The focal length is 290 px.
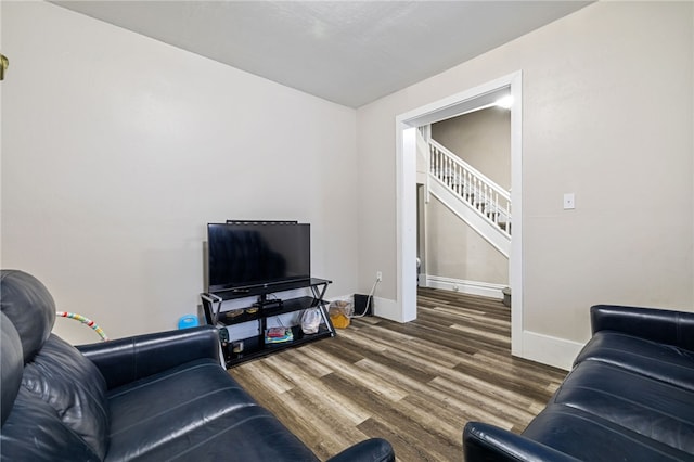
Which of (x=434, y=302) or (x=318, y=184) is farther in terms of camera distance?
(x=434, y=302)

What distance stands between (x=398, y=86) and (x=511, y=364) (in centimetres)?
298

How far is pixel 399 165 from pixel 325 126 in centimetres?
104

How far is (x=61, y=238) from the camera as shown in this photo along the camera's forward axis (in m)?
2.03

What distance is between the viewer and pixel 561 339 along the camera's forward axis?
2.27m

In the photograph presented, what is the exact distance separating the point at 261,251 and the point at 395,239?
1.58m

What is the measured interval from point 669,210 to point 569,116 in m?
0.91

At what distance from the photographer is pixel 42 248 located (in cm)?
197

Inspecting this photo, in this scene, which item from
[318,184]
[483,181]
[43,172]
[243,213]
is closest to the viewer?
[43,172]

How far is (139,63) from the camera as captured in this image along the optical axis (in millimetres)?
2338

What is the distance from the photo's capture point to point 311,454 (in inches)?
34.7

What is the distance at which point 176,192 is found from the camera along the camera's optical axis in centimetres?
251

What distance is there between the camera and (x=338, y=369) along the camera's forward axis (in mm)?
2277

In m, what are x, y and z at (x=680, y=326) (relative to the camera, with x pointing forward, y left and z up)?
(1.45, -1.68, -0.48)

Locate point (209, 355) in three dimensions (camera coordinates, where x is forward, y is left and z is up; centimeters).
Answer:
(155, 74, -67)

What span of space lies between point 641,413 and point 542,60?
2475 mm

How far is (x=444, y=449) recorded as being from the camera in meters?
1.43

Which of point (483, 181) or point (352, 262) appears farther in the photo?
point (483, 181)

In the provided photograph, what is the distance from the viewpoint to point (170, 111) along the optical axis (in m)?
2.48

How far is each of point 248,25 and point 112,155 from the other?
1.46 meters

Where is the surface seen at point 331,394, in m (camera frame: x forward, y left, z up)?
(1.92, 0.10, -1.09)

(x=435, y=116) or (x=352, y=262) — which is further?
(x=352, y=262)

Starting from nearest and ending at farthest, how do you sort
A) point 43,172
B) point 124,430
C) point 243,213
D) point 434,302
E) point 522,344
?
point 124,430 → point 43,172 → point 522,344 → point 243,213 → point 434,302
